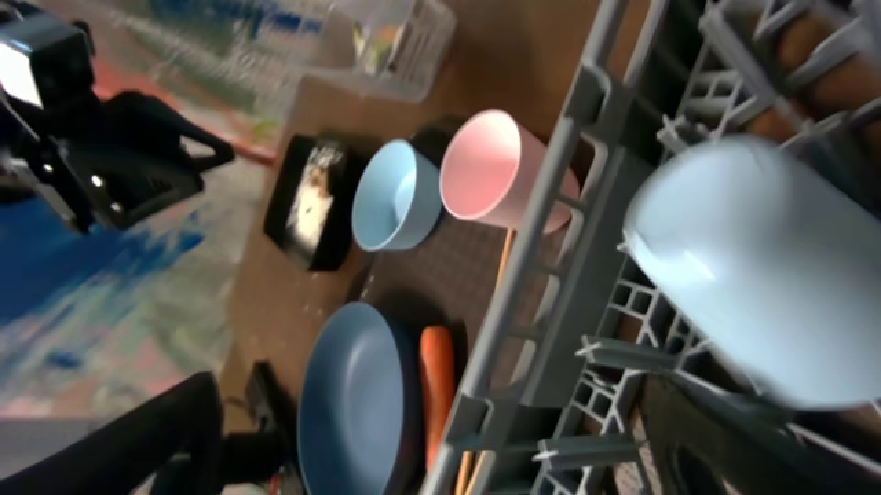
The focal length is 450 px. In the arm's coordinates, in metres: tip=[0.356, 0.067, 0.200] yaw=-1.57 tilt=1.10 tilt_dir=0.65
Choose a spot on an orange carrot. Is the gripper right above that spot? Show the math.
Orange carrot: at (435, 343)
Spot straight below the gripper: (742, 412)
Gap right in the picture ≈ -0.222 m
Gap up in the picture ≈ 0.056 m
Picture right, in the arm's axes = (cos(yaw), sin(yaw)) = (cos(-1.57), sin(-1.57)) = (0.001, -1.000)
Picture up, in the arm's axes = (-sin(yaw), cos(yaw)) = (1.000, 0.001)
Move = gap right × picture right + gap up × picture up = -0.222 × (0.001, -1.000) + 0.056 × (1.000, 0.001) = (0.056, 0.222) m
New position = tip + move = (0.356, 0.067) + (0.056, 0.222) = (0.412, 0.289) m
Length of the move = √(0.056² + 0.222²) = 0.229 m
Lined up (within 0.02 m)? 0.229 ≥ 0.02, so no
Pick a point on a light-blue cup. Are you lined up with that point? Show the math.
Light-blue cup: at (380, 201)
Spot straight below the gripper: (742, 412)
Gap right in the picture ≈ -0.323 m
Gap up in the picture ≈ 0.230 m
Picture right, in the arm's axes = (cos(yaw), sin(yaw)) = (cos(-1.57), sin(-1.57)) = (0.001, -1.000)
Picture up, in the arm's axes = (-sin(yaw), cos(yaw)) = (1.000, 0.001)
Move = gap right × picture right + gap up × picture up = -0.323 × (0.001, -1.000) + 0.230 × (1.000, 0.001) = (0.230, 0.323) m
New position = tip + move = (0.356, 0.067) + (0.230, 0.323) = (0.586, 0.390) m
Length of the move = √(0.230² + 0.323²) = 0.397 m
Lined up (within 0.02 m)? 0.397 ≥ 0.02, so no
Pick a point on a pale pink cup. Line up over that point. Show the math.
Pale pink cup: at (493, 157)
Spot straight below the gripper: (742, 412)
Gap right in the picture ≈ -0.116 m
Gap up in the picture ≈ 0.178 m
Picture right, in the arm's axes = (cos(yaw), sin(yaw)) = (cos(-1.57), sin(-1.57)) = (0.001, -1.000)
Picture up, in the arm's axes = (-sin(yaw), cos(yaw)) = (1.000, 0.001)
Move = gap right × picture right + gap up × picture up = -0.116 × (0.001, -1.000) + 0.178 × (1.000, 0.001) = (0.178, 0.116) m
New position = tip + move = (0.356, 0.067) + (0.178, 0.116) = (0.534, 0.183) m
Length of the move = √(0.178² + 0.116²) = 0.212 m
Already lined up (within 0.02 m)? 0.212 ≥ 0.02, so no
